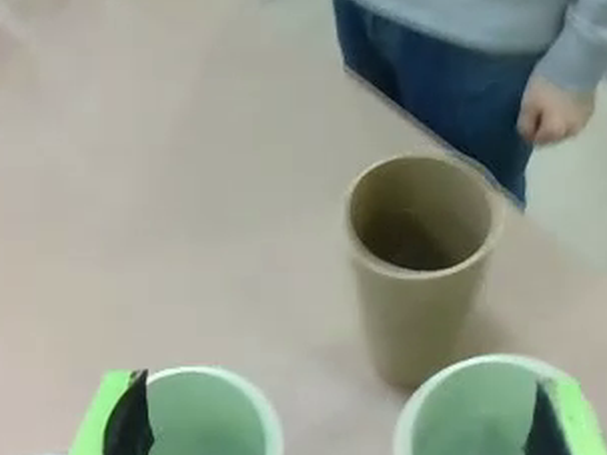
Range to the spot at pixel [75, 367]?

about 539 mm

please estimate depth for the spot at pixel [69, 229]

about 625 mm

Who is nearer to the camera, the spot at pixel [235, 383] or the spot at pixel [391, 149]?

the spot at pixel [235, 383]

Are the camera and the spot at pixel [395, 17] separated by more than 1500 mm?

no

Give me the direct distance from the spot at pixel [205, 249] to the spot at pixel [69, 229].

about 133 mm

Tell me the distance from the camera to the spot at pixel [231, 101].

about 703 mm

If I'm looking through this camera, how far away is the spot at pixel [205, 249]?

about 596 mm

